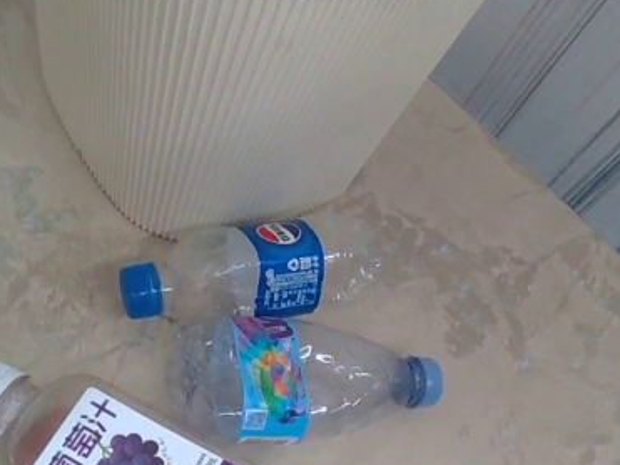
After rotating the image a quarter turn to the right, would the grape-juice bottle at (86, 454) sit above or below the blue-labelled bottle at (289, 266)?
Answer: Above
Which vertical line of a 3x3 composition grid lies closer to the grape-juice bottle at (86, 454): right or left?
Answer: Left
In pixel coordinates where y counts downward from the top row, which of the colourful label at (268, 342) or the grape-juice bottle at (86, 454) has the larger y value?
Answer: The grape-juice bottle
